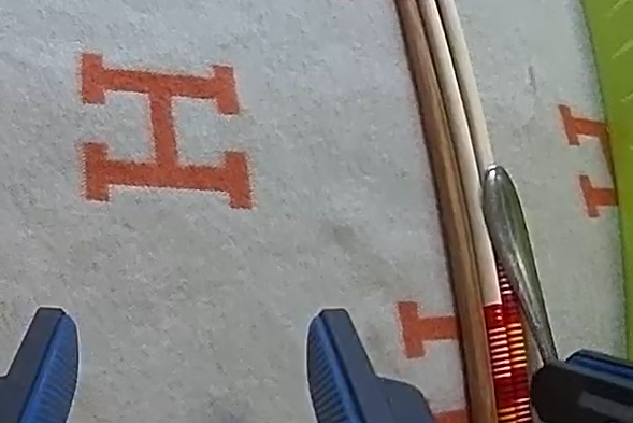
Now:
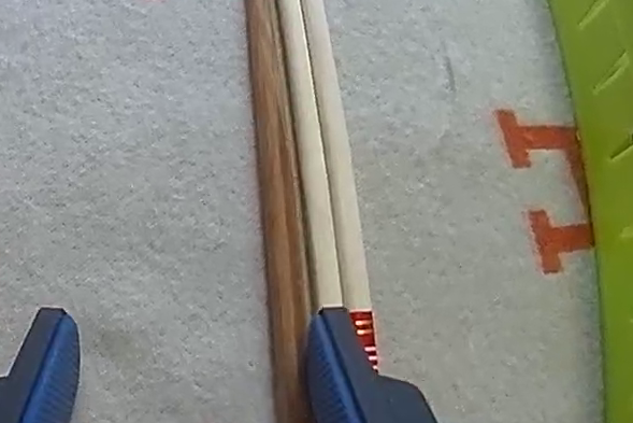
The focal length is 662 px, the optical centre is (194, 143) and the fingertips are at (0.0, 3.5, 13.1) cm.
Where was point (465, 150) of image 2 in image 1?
[543, 129]
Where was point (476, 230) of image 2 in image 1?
[550, 183]
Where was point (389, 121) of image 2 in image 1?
[498, 104]
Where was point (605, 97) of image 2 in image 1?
[631, 104]
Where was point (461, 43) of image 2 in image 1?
[538, 57]
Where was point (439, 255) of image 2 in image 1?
[529, 196]
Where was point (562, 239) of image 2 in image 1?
[598, 196]
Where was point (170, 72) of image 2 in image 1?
[363, 51]
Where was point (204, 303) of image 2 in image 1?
[396, 212]
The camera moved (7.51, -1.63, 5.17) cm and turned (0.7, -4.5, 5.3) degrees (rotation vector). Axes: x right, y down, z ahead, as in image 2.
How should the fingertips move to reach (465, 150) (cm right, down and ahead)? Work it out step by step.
In image 1: (543, 129)
Lens distortion: too large to triangulate
Depth by eye ≈ 15.5 cm
Right of the camera ≈ 6.8 cm
Down from the camera ≈ 0.2 cm
From the fingertips = (right, down, depth) − fingertips = (6.8, 0.2, 15.5) − (0.0, 3.5, 13.1) = (6.8, -3.3, 2.4) cm
Between the fingers? no
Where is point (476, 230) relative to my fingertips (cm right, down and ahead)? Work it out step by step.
In image 1: (550, 183)
Lens distortion: too large to triangulate
Depth by eye ≈ 14.6 cm
Right of the camera ≈ 6.7 cm
Down from the camera ≈ 2.1 cm
From the fingertips = (right, down, depth) − fingertips = (6.7, 2.1, 14.6) − (0.0, 3.5, 13.1) = (6.7, -1.4, 1.5) cm
Between the fingers? no
